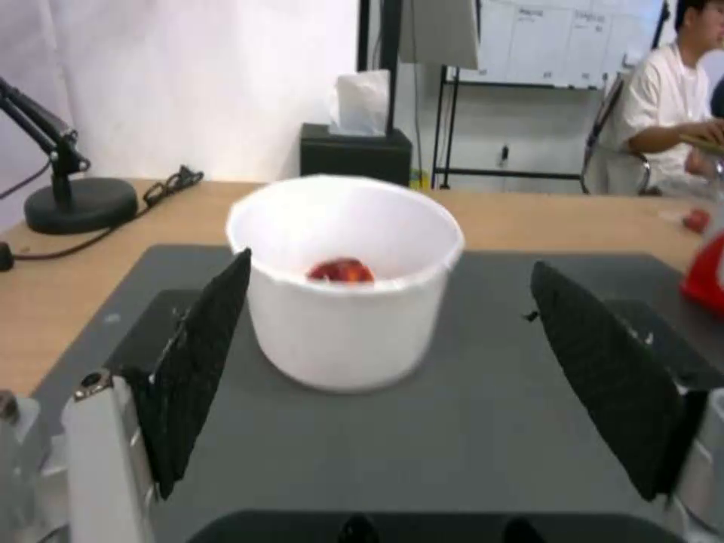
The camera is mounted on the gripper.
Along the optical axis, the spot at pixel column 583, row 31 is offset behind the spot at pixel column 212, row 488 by 2.36 m.
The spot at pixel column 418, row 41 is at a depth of 1.83 m.
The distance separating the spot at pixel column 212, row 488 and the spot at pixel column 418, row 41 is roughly 1.90 m.
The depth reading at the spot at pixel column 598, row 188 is 2.05 m.
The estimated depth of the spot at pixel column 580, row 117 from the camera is 2.96 m.
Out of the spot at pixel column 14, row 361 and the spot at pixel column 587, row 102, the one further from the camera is the spot at pixel column 587, row 102.
